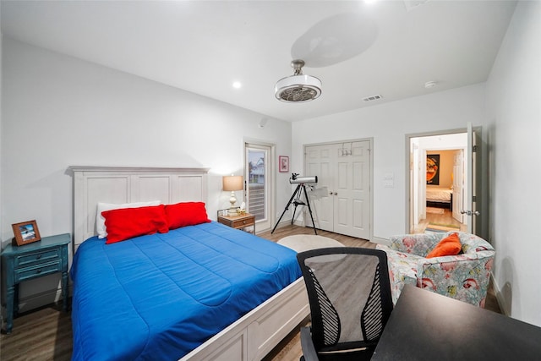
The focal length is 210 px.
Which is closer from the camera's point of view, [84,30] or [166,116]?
[84,30]

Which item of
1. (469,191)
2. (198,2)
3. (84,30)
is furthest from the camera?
(469,191)

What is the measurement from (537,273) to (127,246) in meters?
3.21

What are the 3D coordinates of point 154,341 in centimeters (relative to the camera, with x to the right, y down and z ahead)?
(-55, 77, 99)

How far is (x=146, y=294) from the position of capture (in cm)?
128

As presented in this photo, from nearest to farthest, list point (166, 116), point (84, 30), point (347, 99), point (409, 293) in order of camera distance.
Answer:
point (409, 293)
point (84, 30)
point (166, 116)
point (347, 99)

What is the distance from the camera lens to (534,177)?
1352mm

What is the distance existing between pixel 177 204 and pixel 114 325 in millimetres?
2024

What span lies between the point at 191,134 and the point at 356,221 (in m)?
3.60

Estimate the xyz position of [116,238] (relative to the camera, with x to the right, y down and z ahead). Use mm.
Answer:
(-1648, 623, 2215)

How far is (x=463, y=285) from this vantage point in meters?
1.70

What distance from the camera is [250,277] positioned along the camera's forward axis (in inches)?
59.5

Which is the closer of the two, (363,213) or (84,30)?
(84,30)

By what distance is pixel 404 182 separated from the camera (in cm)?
366

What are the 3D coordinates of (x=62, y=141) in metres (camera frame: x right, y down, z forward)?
(-2.32, -0.43, 2.31)

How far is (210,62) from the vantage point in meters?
2.46

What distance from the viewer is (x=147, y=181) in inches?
113

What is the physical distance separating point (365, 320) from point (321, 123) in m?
4.29

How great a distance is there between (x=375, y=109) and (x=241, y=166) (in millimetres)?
2823

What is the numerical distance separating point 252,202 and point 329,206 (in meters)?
1.77

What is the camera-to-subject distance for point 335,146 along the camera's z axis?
463 centimetres

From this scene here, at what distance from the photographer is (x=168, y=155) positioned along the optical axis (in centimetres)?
316
